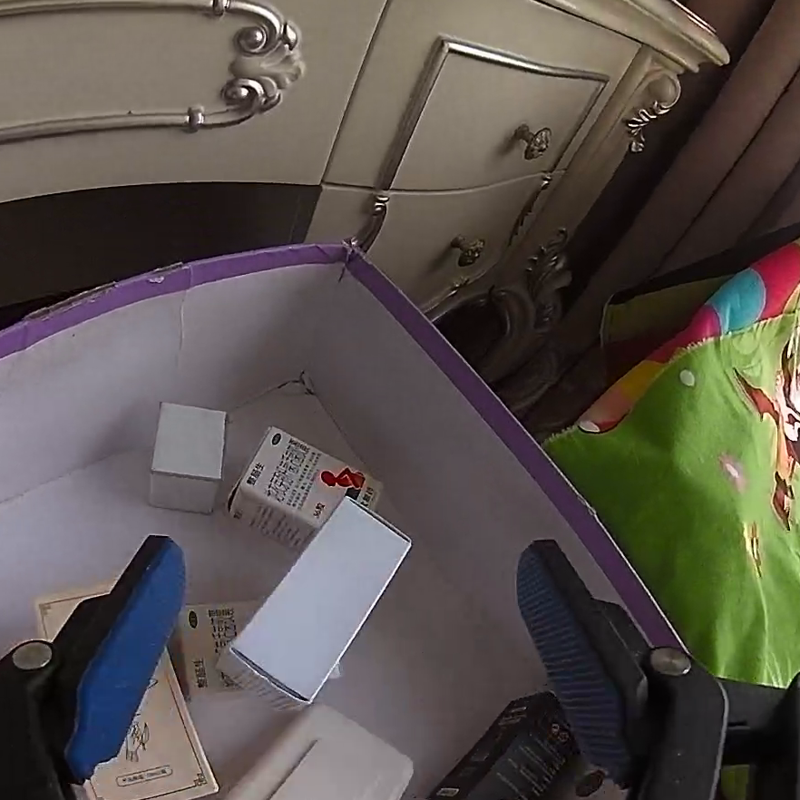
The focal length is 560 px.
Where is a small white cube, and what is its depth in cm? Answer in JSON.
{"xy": [187, 457], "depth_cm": 25.7}
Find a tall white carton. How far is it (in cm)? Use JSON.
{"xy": [321, 602], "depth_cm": 20.2}
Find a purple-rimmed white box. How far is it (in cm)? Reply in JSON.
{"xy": [441, 355], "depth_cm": 25.7}
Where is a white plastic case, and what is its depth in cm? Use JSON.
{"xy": [314, 797], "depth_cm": 19.1}
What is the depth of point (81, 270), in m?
0.297
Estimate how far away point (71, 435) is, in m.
0.255
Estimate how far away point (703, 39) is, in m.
0.315
